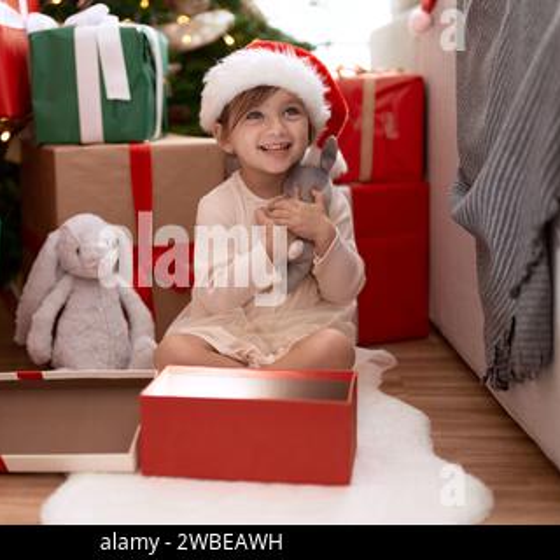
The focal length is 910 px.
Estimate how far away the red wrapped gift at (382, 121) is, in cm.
199.4
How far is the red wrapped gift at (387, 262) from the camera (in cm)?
202.1
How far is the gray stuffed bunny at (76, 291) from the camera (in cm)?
180.7
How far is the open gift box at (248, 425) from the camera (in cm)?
127.4
